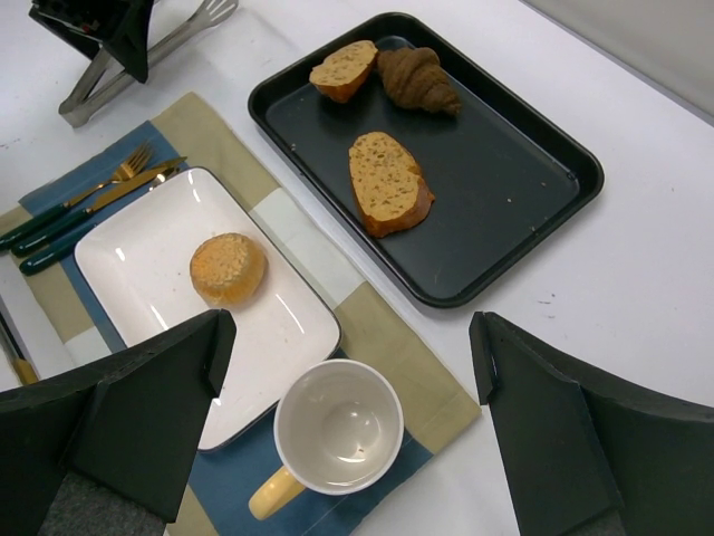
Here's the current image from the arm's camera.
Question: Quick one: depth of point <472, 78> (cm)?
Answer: Along the camera's viewing axis, point <472, 78> is 49.8 cm out.

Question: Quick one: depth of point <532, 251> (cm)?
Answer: Along the camera's viewing axis, point <532, 251> is 42.0 cm out.

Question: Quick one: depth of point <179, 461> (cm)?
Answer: Along the camera's viewing axis, point <179, 461> is 11.7 cm out.

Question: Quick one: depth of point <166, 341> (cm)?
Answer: Along the camera's viewing axis, point <166, 341> is 11.6 cm out.

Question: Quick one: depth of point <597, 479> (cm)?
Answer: Along the camera's viewing axis, point <597, 479> is 6.9 cm out.

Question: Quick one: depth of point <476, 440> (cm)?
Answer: Along the camera's viewing axis, point <476, 440> is 35.2 cm out.

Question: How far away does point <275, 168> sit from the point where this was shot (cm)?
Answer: The distance from the camera to point <275, 168> comes out to 47.2 cm.

